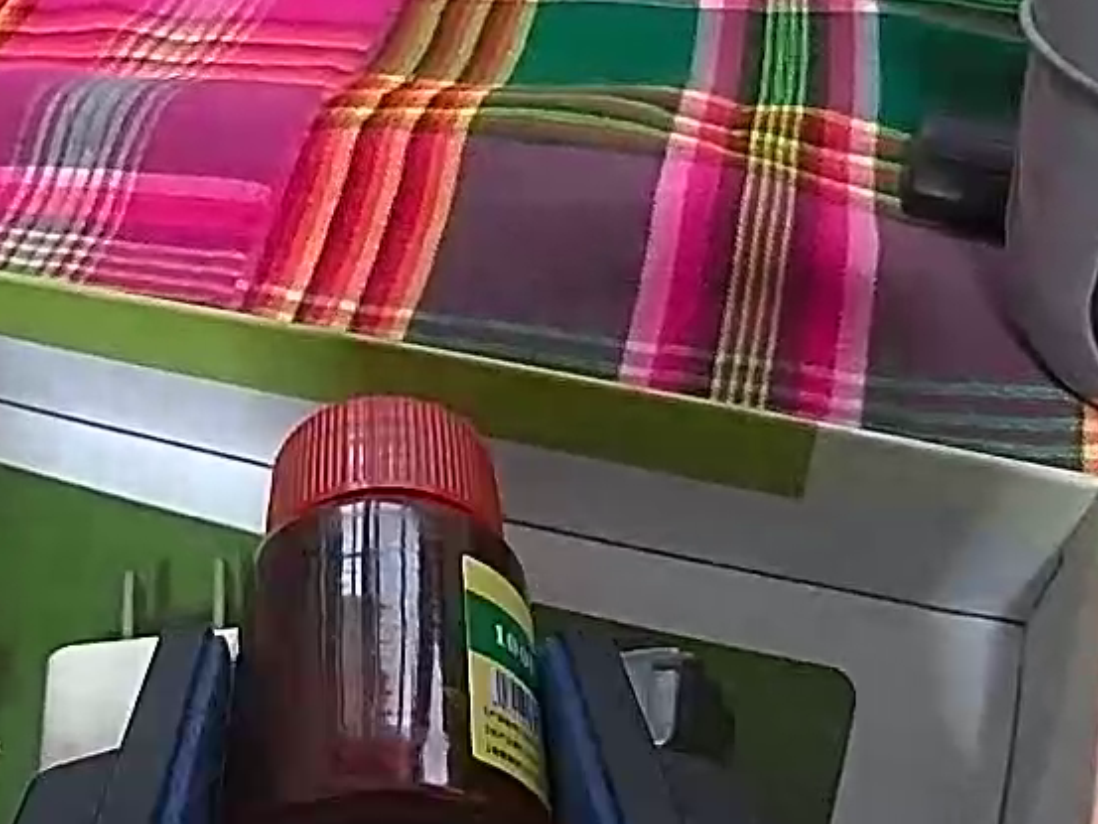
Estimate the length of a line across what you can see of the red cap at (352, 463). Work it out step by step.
Real size ≈ 2.4 cm
Endpoints: (276, 462), (492, 467)
Apparent size = sqrt((492 - 276)^2 + (467 - 462)^2) = 216 px
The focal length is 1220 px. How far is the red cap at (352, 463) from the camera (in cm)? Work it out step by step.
Depth = focal length * real size / apparent size = 1220 * 2.4 / 216 = 13.6 cm
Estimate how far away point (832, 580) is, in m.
0.153
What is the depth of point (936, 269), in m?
0.187
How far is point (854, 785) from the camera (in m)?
0.139
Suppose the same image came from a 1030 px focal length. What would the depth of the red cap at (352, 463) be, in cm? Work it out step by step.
Depth = focal length * real size / apparent size = 1030 * 2.4 / 216 = 11.4 cm
